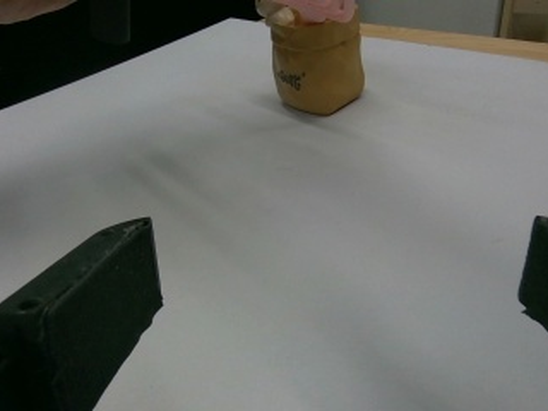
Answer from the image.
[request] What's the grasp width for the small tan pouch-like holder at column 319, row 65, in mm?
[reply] Roughly 78 millimeters.
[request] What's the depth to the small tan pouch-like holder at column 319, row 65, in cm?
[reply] Roughly 30.1 centimeters.
